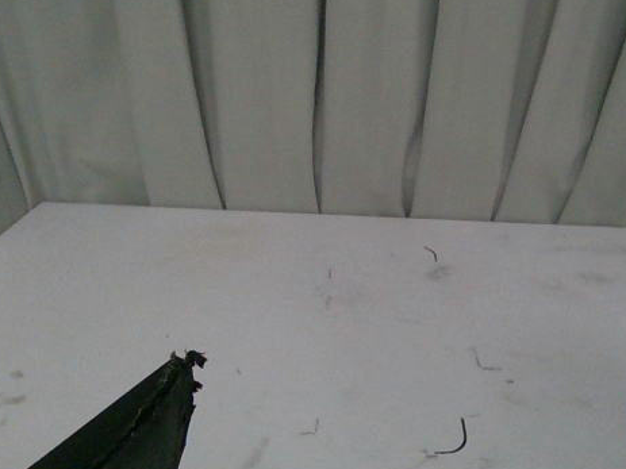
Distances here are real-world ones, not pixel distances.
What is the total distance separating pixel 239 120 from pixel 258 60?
3.06 inches

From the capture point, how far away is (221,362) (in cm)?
47.0

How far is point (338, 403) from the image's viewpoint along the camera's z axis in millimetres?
425

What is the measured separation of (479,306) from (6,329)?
0.451 m

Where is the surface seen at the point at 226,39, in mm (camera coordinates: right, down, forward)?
(-89, -203, 577)

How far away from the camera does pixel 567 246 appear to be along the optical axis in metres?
0.633

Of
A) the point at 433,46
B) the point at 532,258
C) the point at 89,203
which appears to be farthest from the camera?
the point at 89,203

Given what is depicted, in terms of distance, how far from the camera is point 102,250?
0.635 metres

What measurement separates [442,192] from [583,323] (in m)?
0.234

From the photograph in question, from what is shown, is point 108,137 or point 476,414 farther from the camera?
point 108,137

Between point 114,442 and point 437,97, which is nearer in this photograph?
point 114,442

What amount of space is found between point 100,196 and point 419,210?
0.419m

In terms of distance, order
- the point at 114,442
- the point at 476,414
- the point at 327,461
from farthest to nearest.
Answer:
the point at 476,414 > the point at 327,461 > the point at 114,442

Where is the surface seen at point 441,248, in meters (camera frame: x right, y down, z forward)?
(0.153, 0.016, 0.632)

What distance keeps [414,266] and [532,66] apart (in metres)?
0.251

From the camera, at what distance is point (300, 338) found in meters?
0.496

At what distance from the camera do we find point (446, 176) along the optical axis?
0.645 metres

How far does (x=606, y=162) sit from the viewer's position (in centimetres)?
60.6

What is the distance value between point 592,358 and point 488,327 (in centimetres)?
9.6

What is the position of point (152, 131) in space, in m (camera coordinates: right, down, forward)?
(-0.186, -0.120, 0.649)

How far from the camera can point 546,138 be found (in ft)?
1.977

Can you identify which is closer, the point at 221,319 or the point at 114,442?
the point at 114,442

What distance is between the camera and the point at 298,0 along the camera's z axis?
544mm
